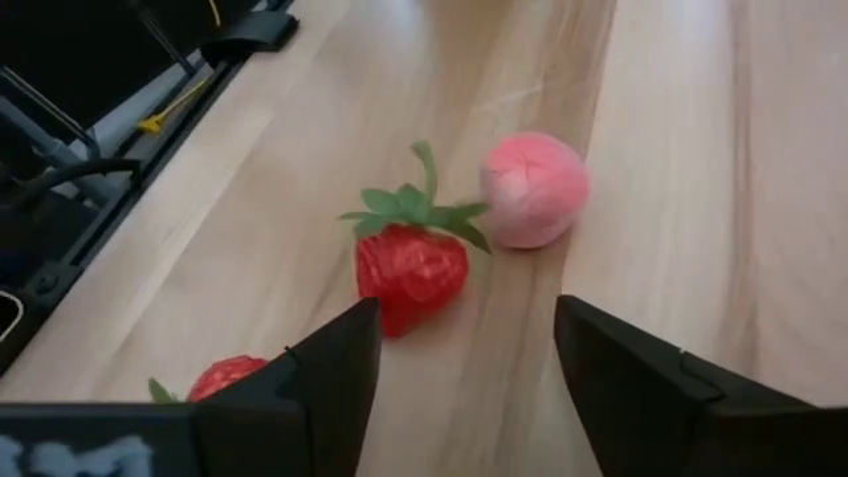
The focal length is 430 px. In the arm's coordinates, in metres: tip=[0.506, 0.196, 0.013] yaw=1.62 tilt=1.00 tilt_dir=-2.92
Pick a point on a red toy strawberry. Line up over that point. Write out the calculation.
Red toy strawberry: pixel (411, 257)
Where the gripper would land: (475, 333)
Error right in the picture: about -0.011 m
Error up in the picture: about 0.013 m
Picture right, in the arm's axes = (cos(yaw), sin(yaw)) = (cos(1.62), sin(1.62)) = (-0.049, 0.999)
Picture up, in the arm's axes = (-sin(yaw), cos(yaw)) = (-0.999, -0.049)
Move = error right * picture right + error up * picture up = -0.011 * (-0.049, 0.999) + 0.013 * (-0.999, -0.049) = (-0.012, -0.012) m
New position = tip + move = (0.506, 0.196) + (-0.012, -0.012) = (0.494, 0.184) m
Distance to move = sqrt((-0.012)^2 + (-0.012)^2) = 0.017 m
Lined up already (within 0.02 m)? 0.017 < 0.02, so yes
